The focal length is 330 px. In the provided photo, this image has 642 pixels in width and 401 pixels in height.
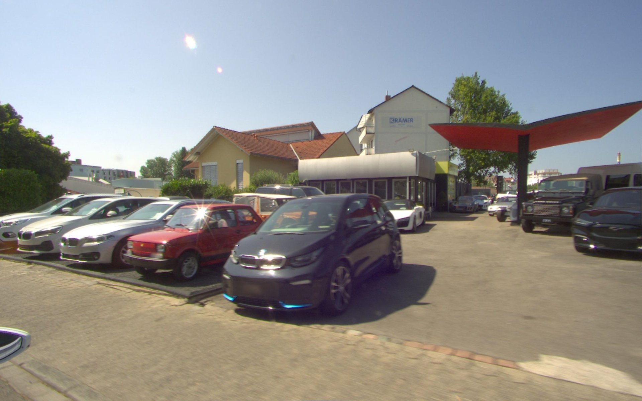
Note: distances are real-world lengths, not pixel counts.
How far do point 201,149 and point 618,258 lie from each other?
26991mm

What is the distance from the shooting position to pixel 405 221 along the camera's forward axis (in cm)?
1256

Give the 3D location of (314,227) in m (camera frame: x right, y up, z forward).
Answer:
(-0.14, -0.38, 6.41)

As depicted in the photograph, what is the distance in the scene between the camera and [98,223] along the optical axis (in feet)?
26.5

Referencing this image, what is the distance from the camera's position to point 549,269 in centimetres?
654

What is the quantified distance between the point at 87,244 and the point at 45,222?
2943 millimetres

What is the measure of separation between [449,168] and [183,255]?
26.4 metres

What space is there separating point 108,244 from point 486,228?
13.3 m

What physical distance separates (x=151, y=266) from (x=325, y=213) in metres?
3.23

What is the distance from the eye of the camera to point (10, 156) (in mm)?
14416

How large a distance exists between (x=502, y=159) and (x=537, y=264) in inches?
1603

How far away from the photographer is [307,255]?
414 cm

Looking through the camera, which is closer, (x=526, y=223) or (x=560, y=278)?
(x=560, y=278)

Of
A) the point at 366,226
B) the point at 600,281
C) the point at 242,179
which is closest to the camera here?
the point at 366,226

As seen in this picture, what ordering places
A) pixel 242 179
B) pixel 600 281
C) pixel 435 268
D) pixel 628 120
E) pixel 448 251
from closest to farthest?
pixel 600 281
pixel 435 268
pixel 448 251
pixel 628 120
pixel 242 179

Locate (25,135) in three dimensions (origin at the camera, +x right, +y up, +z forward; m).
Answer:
(-13.54, 3.15, 15.00)

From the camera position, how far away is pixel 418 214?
545 inches

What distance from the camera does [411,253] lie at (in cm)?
874

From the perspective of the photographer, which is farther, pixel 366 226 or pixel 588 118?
pixel 588 118

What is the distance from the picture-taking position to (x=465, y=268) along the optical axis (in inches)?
265

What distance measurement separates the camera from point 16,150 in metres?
14.5

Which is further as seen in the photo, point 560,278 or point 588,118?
point 588,118

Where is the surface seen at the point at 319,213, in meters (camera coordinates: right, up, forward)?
(-0.03, -0.12, 6.34)
